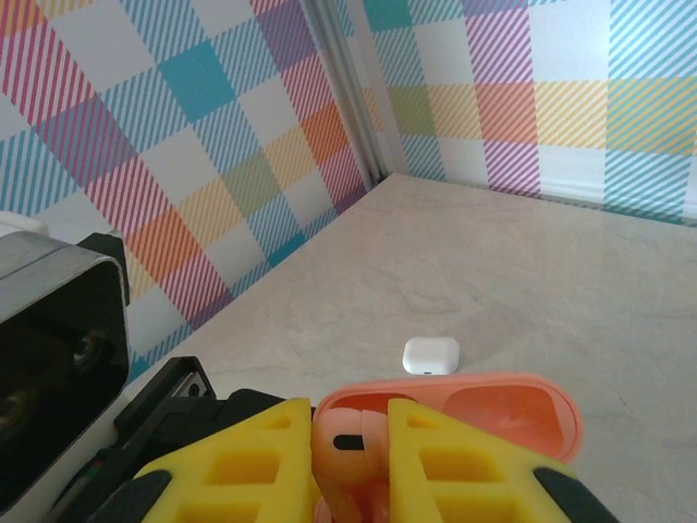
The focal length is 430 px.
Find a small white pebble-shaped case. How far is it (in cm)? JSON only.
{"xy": [430, 356], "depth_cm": 45.0}
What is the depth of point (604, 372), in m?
0.395
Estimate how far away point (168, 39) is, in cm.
57.6
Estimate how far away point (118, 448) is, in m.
0.128
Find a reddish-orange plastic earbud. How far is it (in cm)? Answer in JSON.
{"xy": [349, 437], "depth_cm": 9.0}
